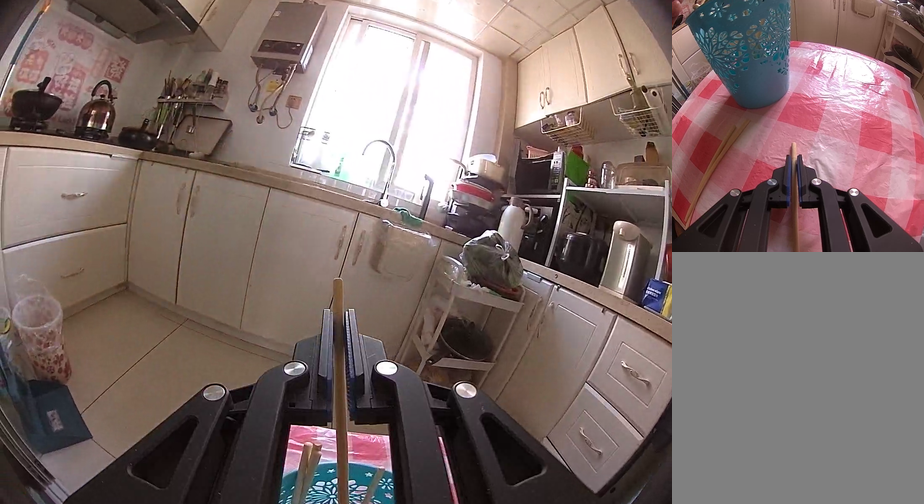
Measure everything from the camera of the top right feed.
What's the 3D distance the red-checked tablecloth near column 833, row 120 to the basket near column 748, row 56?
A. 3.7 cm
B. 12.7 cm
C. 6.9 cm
B.
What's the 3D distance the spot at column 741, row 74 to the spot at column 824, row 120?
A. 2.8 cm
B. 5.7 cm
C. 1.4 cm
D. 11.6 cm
D.
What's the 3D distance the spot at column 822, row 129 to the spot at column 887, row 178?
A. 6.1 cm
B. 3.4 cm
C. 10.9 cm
C.
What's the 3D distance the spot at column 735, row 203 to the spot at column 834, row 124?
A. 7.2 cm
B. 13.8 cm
B.
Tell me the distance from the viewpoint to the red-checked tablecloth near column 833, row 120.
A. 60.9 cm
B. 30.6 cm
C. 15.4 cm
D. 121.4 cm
C.
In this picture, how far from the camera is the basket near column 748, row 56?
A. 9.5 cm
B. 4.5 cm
A.
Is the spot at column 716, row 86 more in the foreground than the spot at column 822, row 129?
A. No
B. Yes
A.
